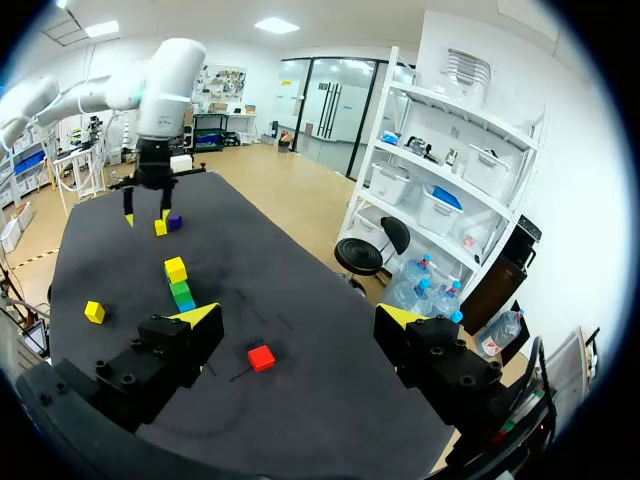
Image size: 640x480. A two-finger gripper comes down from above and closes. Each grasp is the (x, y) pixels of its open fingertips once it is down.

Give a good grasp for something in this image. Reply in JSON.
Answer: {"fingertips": [[245, 367], [276, 355]]}

